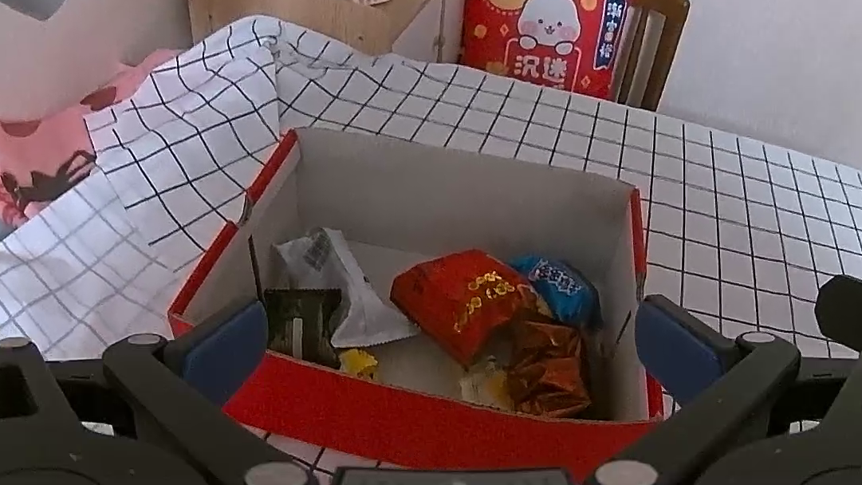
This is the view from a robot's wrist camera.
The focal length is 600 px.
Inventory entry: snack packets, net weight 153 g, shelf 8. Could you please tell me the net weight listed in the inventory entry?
The net weight listed is 153 g.

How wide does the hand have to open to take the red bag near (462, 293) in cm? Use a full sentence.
The span of the red bag near (462, 293) from edge to edge is 7.6 cm.

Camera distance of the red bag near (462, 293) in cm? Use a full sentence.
The estimated depth of the red bag near (462, 293) from the camera is 39.5 cm.

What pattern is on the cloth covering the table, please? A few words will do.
Dark grid lines on white

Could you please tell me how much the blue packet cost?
I'm sorry, but the photo doesn't show what the blue packet cost.

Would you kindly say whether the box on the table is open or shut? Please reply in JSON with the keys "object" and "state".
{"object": "box", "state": "open"}

